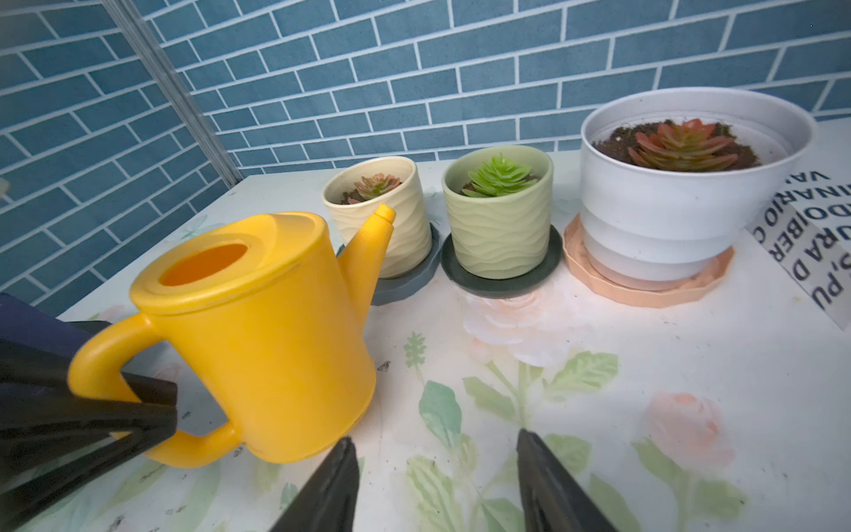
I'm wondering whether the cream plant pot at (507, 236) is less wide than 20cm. Yes.
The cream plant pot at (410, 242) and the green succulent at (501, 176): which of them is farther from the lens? cream plant pot
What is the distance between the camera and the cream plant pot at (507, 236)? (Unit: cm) 27.5
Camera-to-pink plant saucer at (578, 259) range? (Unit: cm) 30.6
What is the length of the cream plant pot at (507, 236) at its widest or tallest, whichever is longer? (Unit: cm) 13.2
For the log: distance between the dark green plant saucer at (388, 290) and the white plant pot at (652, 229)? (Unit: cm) 23.9
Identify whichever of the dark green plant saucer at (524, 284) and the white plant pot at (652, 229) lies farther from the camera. dark green plant saucer
